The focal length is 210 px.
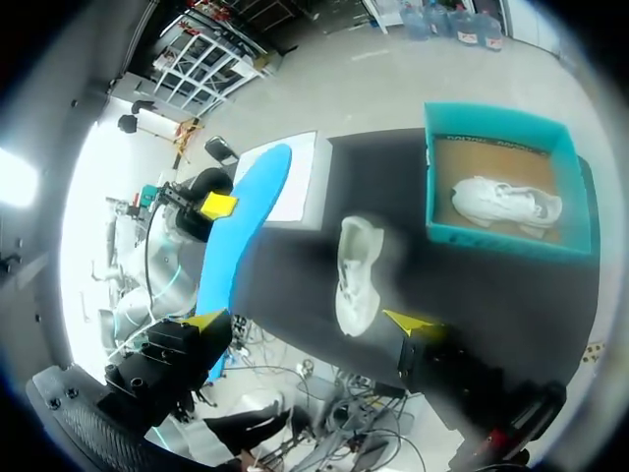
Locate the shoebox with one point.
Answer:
(506,241)

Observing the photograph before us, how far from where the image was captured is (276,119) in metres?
2.175

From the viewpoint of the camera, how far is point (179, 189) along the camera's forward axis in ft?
0.789

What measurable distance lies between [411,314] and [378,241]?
0.652 feet

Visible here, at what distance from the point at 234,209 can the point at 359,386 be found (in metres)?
1.354

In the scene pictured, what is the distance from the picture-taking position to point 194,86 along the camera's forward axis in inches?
124.97

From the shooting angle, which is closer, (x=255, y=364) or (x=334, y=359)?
(x=334, y=359)

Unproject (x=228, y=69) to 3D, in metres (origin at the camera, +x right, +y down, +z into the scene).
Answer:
(-1.510, -3.223, 2.758)

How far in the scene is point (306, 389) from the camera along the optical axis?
1041 mm

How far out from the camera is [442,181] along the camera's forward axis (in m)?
0.421

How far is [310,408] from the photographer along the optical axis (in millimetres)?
969

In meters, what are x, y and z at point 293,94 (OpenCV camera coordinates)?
(-0.175, -1.752, 2.094)

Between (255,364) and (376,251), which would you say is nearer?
(376,251)

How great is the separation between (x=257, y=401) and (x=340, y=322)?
1.881 m

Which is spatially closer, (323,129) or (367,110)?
(367,110)

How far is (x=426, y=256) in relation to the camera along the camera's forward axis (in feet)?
1.424

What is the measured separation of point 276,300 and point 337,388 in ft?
3.027

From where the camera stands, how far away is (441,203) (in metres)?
0.420

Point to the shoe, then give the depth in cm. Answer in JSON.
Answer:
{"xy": [356, 270], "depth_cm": 42.6}

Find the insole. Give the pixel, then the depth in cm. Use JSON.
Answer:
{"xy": [236, 236], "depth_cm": 17.8}
